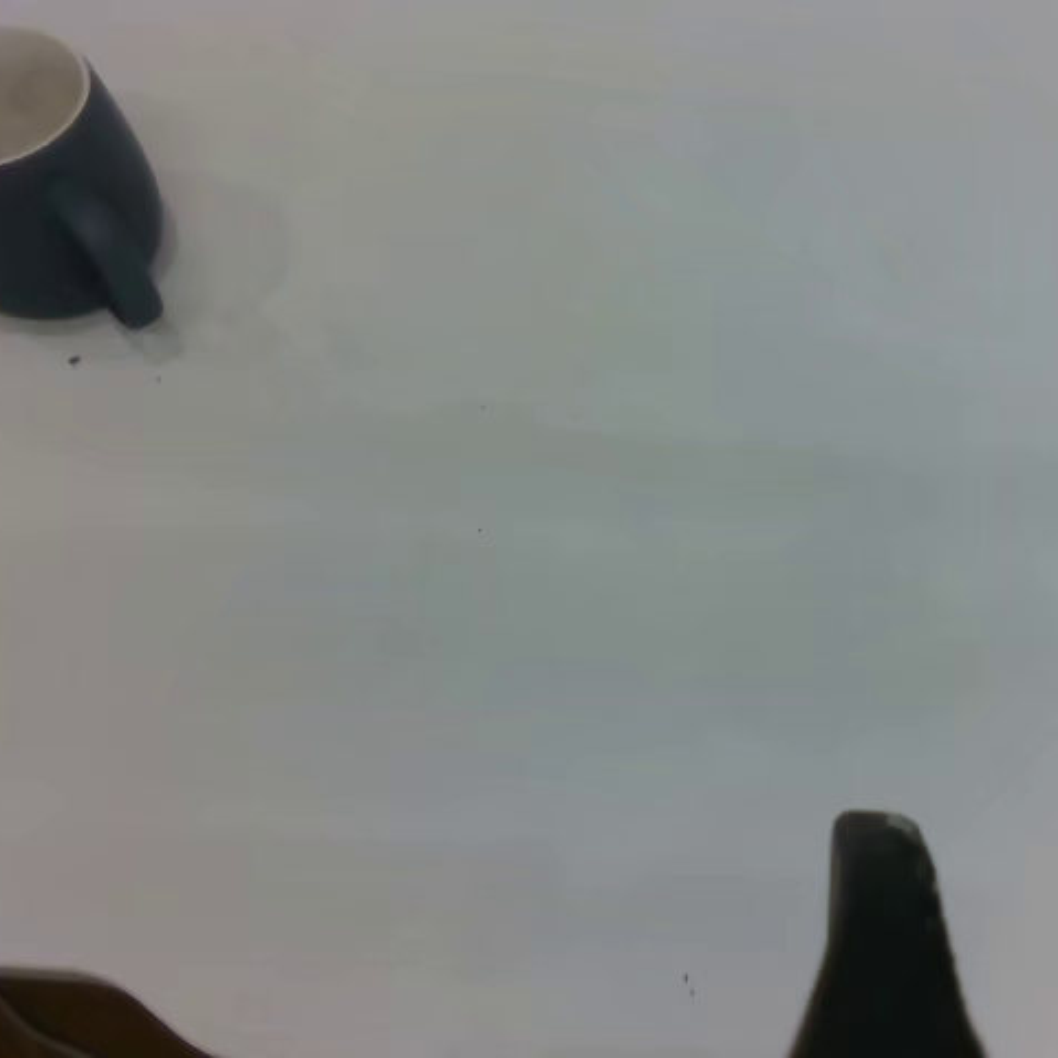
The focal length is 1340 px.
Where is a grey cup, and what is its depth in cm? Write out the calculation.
Position in the image: (45, 186)
Endpoints: (66, 47), (66, 318)
Apparent size = 318 - 47 = 271 px
Actual size ≈ 10.6 cm
Depth = focal length × actual size / apparent size = 1340 × 10.6 / 271 = 52.4 cm
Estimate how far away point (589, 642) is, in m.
0.500
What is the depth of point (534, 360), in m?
0.562
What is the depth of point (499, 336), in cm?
56.8
